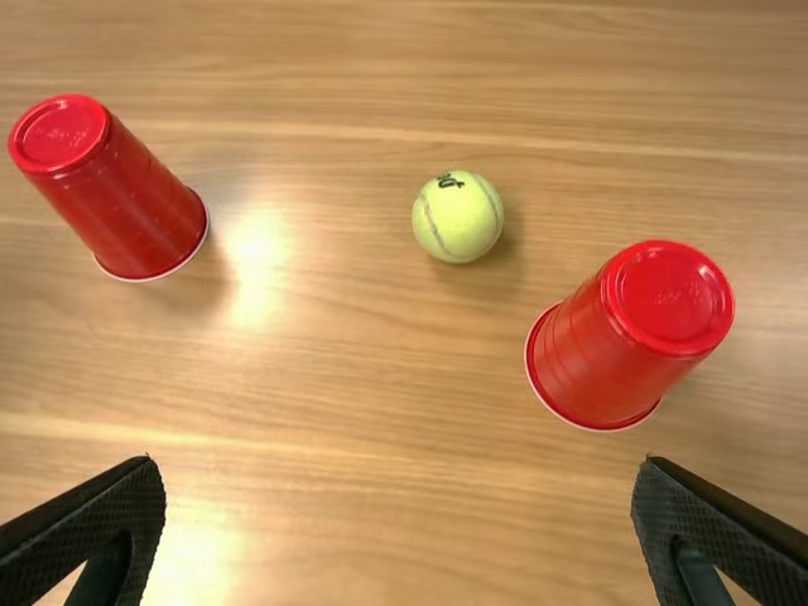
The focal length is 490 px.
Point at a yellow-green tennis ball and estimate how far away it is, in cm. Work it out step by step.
Location: (458, 217)
Edges: (412, 216), (503, 216)
Size in pixels = 503 − 412 = 91 px
Physical size ≈ 6.2 cm
Distance from the camera = focal length × physical size ÷ size in pixels = 490 × 6.2 ÷ 91 = 33.4 cm
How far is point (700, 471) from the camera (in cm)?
31.0
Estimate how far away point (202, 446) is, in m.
0.333
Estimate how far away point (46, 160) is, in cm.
29.5
